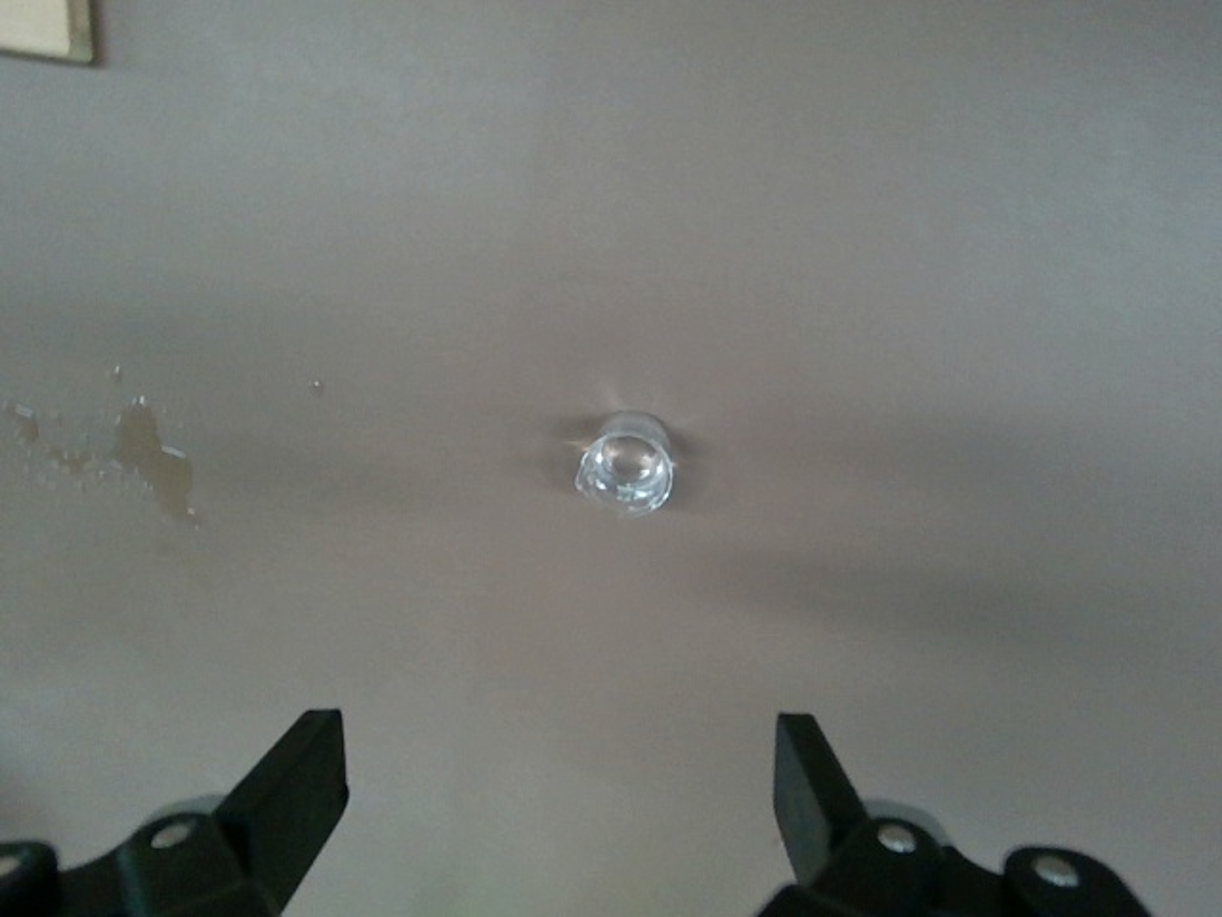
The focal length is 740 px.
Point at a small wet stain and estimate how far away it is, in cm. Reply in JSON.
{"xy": [151, 449], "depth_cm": 47.1}
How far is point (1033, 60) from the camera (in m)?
0.367
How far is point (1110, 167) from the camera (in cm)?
37.7
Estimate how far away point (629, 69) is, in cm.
38.4
